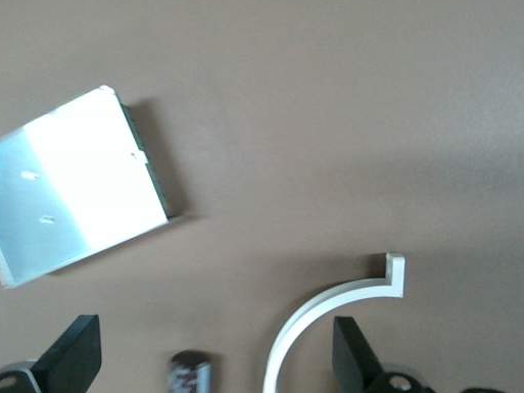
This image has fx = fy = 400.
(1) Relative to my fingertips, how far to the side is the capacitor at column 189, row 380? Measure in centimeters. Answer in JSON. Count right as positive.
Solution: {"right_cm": -2.6}
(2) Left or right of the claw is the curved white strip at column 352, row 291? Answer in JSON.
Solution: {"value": "right"}
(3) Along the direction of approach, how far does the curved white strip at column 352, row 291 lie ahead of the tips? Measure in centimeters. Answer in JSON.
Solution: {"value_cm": 9.2}
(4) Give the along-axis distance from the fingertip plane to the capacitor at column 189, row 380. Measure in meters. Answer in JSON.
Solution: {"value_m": 0.103}
